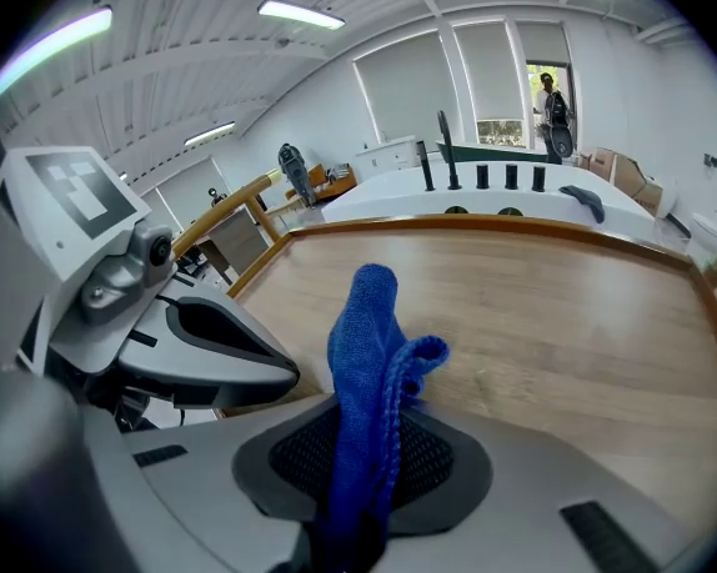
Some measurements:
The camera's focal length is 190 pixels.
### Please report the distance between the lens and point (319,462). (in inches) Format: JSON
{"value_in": 2.7}

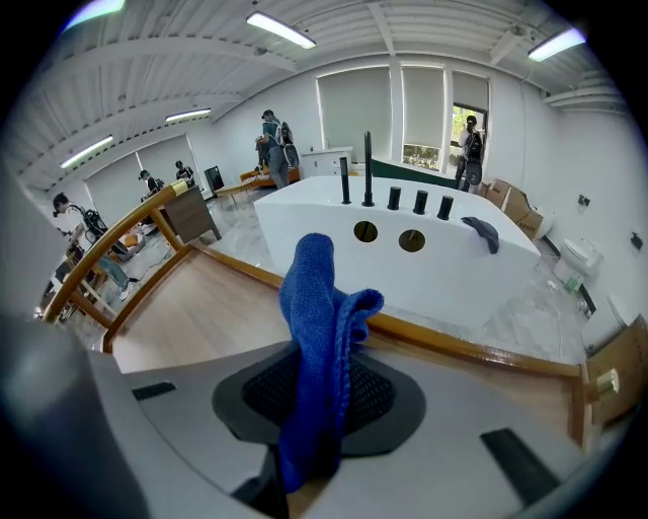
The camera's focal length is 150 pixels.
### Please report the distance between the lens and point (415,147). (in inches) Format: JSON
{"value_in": 94.0}

